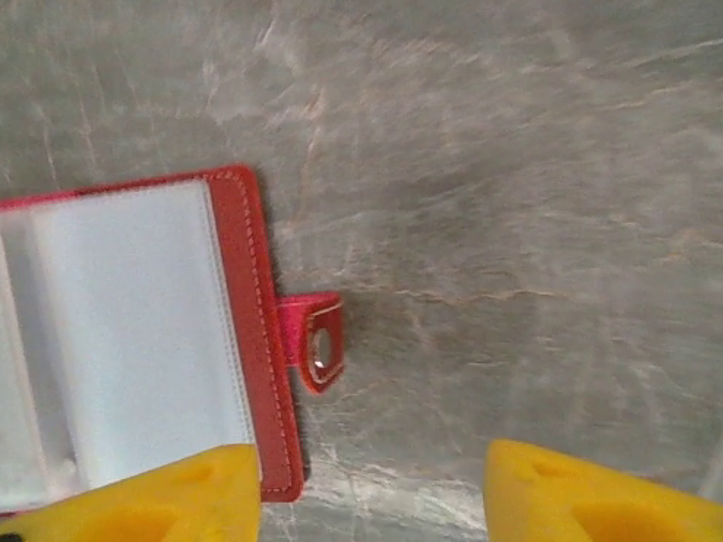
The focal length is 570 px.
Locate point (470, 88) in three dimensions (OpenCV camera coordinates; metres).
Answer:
(0.031, -0.051, 0.159)

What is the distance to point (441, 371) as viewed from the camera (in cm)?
17.2

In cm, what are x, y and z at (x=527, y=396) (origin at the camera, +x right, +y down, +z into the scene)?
(4.9, 3.7, 16.9)

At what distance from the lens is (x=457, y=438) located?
17.4cm

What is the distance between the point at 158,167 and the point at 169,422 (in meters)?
0.08

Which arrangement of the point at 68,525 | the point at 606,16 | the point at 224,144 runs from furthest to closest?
the point at 224,144, the point at 606,16, the point at 68,525

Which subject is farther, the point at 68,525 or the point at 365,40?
the point at 365,40

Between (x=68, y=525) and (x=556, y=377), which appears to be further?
(x=556, y=377)

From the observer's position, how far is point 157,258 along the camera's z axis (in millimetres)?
179

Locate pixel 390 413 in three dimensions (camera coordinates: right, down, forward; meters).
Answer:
(0.009, 0.043, 0.176)

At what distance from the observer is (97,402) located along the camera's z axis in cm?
18.4

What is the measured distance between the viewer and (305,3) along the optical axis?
16.2cm

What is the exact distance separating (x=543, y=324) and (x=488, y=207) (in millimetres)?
38

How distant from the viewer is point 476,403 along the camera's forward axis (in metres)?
0.17

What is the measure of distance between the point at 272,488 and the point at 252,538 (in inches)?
3.68

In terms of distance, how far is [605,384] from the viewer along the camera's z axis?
165mm

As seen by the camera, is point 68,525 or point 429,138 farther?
point 429,138

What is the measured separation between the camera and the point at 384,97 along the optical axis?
0.16m

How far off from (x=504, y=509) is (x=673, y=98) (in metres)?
0.12

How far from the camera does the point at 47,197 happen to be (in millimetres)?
178

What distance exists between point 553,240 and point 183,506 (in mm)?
124

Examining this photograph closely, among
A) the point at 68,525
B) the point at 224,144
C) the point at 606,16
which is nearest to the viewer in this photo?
the point at 68,525

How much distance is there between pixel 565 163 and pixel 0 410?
0.642ft
